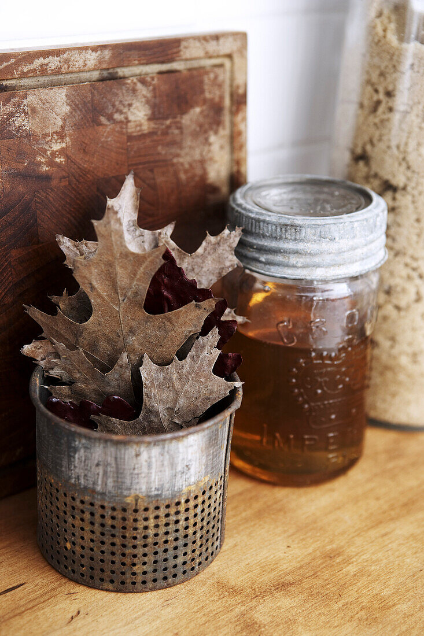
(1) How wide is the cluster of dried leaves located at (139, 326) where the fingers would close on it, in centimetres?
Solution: ~9.5 centimetres
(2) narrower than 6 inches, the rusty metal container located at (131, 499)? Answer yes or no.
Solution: yes
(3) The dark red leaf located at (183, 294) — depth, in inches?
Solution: ~17.9 inches
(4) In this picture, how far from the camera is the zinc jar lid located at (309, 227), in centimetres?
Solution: ~47.3 centimetres
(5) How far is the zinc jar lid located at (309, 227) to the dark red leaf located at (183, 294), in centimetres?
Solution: ~6.9 centimetres
